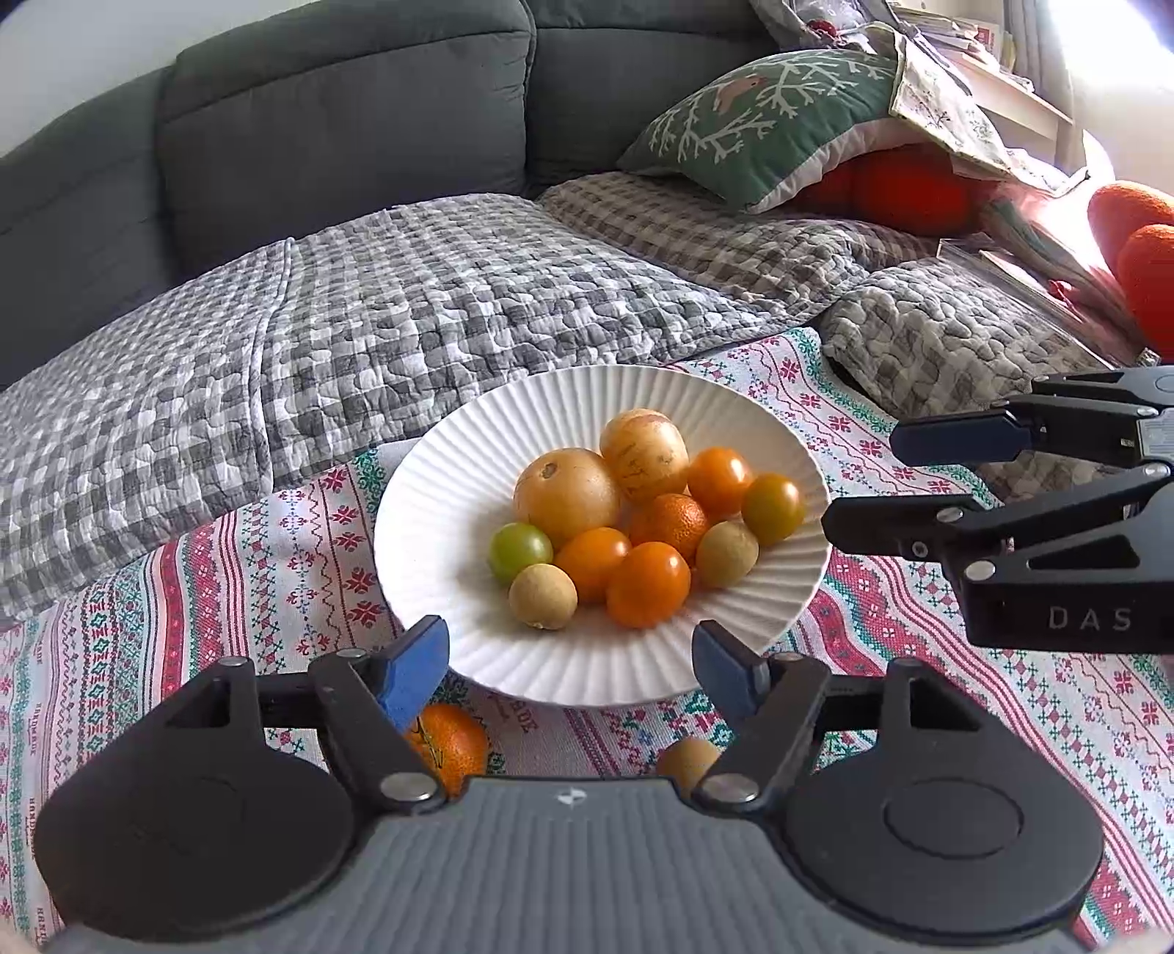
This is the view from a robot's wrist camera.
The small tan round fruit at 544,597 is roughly 2.7 cm across.
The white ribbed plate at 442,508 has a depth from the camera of 27.0 cm.
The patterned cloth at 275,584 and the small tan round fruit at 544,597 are 15.7 cm apart.
